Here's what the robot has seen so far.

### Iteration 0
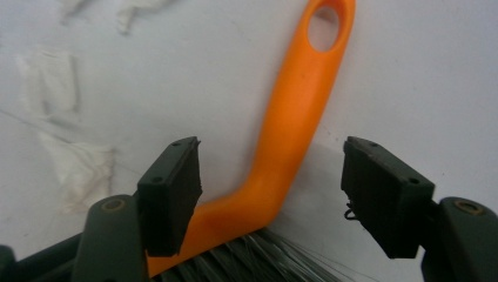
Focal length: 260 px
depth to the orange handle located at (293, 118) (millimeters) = 107
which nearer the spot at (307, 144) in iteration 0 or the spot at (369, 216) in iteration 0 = spot at (369, 216) in iteration 0

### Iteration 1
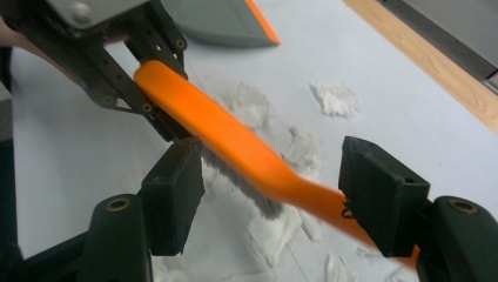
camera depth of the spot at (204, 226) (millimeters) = 226
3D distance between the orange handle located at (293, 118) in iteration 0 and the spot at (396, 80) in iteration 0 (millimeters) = 58
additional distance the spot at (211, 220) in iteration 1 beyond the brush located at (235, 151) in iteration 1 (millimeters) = 100
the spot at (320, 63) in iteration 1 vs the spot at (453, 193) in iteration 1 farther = spot at (320, 63) in iteration 1
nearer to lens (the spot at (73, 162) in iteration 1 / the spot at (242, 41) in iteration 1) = spot at (73, 162) in iteration 1
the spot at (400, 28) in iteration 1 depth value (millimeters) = 448
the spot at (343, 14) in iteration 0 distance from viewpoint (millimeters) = 112
